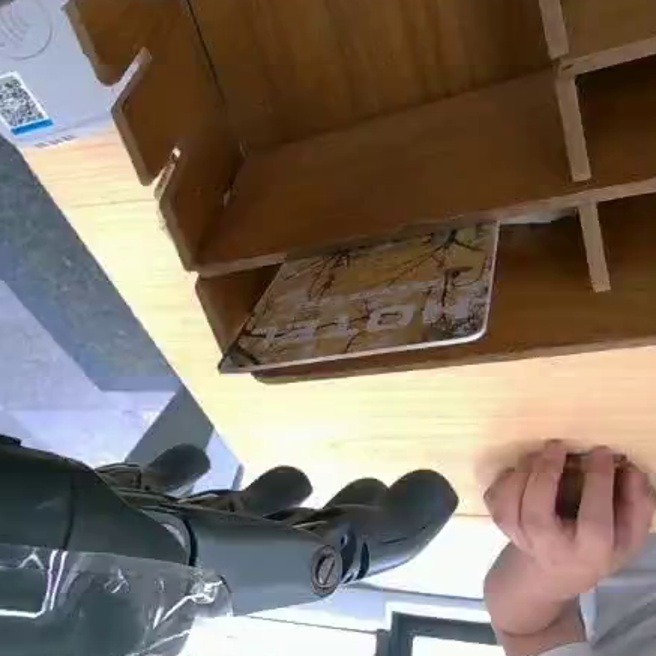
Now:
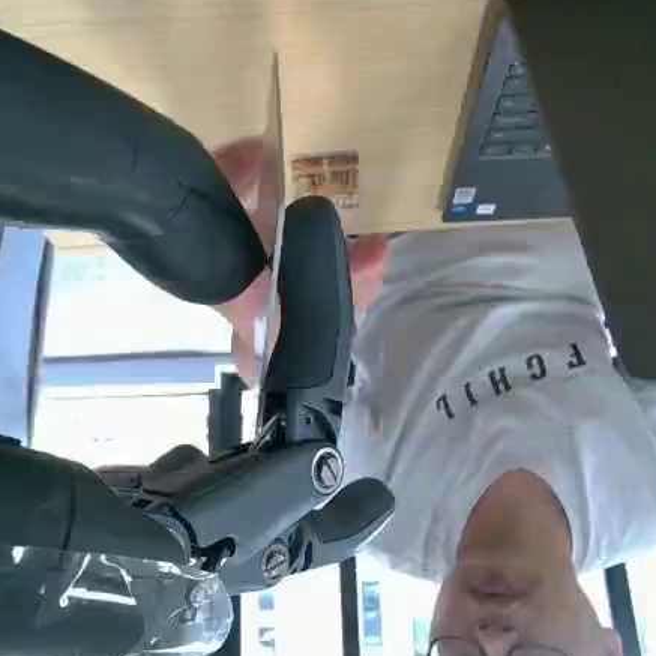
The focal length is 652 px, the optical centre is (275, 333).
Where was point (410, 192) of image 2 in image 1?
out of view
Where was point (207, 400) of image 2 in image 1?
[375, 639]
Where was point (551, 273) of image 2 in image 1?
out of view
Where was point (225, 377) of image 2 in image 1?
[396, 618]
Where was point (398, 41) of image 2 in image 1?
out of view
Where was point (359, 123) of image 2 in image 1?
[634, 427]
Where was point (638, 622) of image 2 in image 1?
out of view
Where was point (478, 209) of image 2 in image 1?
out of view
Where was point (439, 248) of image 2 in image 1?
out of view
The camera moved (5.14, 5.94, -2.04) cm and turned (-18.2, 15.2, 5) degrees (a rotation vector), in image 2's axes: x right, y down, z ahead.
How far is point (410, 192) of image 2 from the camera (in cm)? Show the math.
Same point in image 1: out of view, so can't triangulate
Depth by eye ≈ 58.5 cm
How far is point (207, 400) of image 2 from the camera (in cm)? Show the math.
Same point in image 1: (375, 639)
Lens distortion: small
With the camera's turn undone = (375, 639) rotated by (18.2, -15.2, -5) degrees = (214, 409)
Parallax in y = 409 - 400 = 9 px, too small to triangulate
Depth by eye ≈ 364.6 cm
